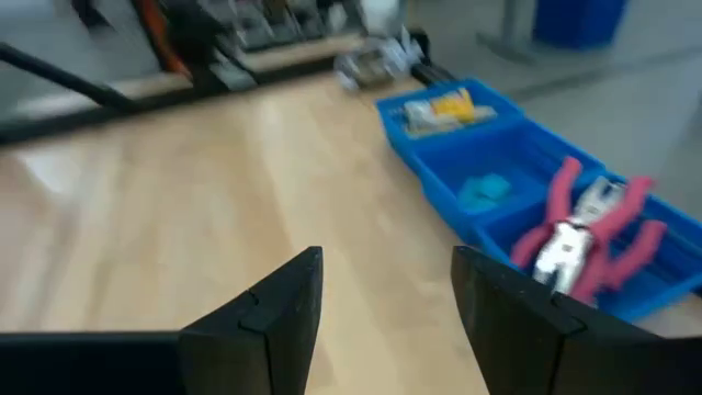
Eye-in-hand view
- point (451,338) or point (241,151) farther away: point (241,151)
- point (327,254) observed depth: 35.5 centimetres
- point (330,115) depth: 56.6 centimetres
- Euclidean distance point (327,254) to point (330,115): 28.3 centimetres
